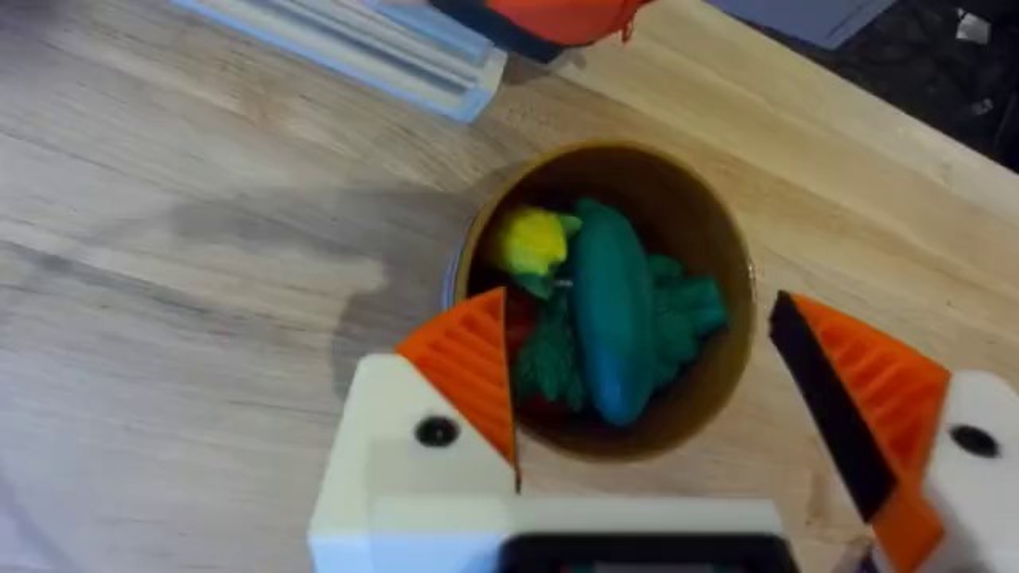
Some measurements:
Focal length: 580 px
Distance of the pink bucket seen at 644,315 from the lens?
Not found
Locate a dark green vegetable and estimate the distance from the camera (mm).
613,327, 229 millimetres
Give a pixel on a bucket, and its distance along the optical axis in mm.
605,295, 231 millimetres
